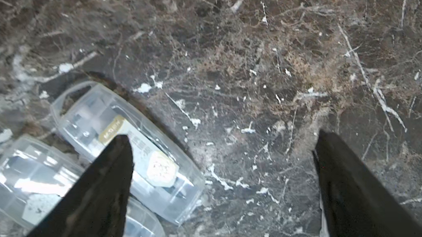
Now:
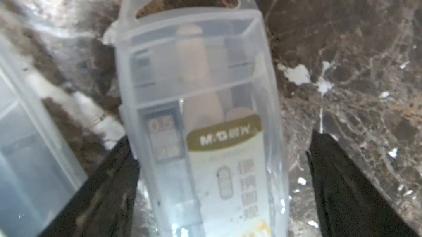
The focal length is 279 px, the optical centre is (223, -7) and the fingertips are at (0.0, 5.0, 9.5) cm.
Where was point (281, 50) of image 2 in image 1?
[130, 84]
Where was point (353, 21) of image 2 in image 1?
[149, 55]
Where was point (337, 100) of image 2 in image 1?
[170, 85]
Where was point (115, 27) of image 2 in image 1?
[56, 121]
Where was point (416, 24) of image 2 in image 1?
[176, 38]
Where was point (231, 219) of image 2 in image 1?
[141, 157]
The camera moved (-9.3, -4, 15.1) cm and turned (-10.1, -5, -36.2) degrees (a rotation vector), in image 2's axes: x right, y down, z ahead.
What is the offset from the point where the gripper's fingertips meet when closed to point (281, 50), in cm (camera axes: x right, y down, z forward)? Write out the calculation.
Match in image 1: (130, 84)
Lens distortion: small
Without the rotation = (130, 84) rotated by (10.1, 5, 36.2) degrees = (138, -27)
Shift in x = 138 - 281 = -143 px
Pixels from centre = 138 - 223 = -85 px
Depth = (focal length · move right - pixels from centre · move ahead) / shift = (279 · (-9.3) - (-85) · 15.1) / (-143) = (-2594.7 - (-1283.5)) / (-143) = -1311.2 / (-143) = 9.2 cm
Right of the camera = (x - centre x) · depth / focal length = (281 - 223) · 9.2 / 279 = 1.9 cm
Down from the camera = (y - centre y) · depth / focal length = (50 - (-7)) · 9.2 / 279 = 1.9 cm
From the fingertips = (right, down, depth) - fingertips = (1.9, 1.9, 9.2) - (0.0, 5.0, 9.5) = (1.9, -3.1, -0.3) cm
Between the fingers? no
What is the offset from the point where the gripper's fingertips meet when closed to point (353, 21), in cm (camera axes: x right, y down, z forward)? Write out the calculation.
Match in image 1: (149, 55)
Lens distortion: small
Without the rotation = (149, 55) rotated by (10.1, 5, 36.2) degrees = (167, -39)
Shift in x = 167 - 353 = -186 px
Pixels from centre = 167 - 223 = -56 px
Depth = (focal length · move right - pixels from centre · move ahead) / shift = (279 · (-9.3) - (-56) · 15.1) / (-186) = (-2594.7 - (-845.6)) / (-186) = -1749.1 / (-186) = 9.4 cm
Right of the camera = (x - centre x) · depth / focal length = (353 - 223) · 9.4 / 279 = 4.4 cm
Down from the camera = (y - centre y) · depth / focal length = (21 - (-7)) · 9.4 / 279 = 0.9 cm
From the fingertips = (right, down, depth) - fingertips = (4.4, 0.9, 9.4) - (0.0, 5.0, 9.5) = (4.4, -4.1, -0.1) cm
Between the fingers? no
